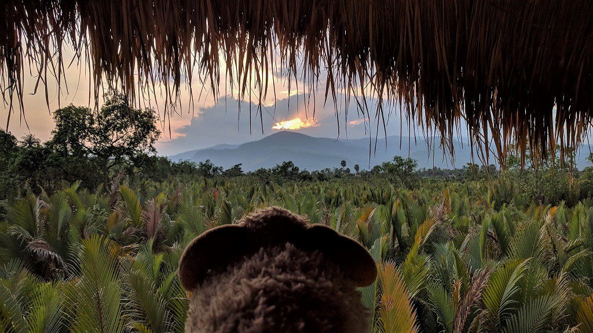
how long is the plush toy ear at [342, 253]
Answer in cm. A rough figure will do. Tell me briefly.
Looks like 6 centimeters.
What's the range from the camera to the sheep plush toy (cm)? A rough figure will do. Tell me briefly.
Maybe 23 centimeters.
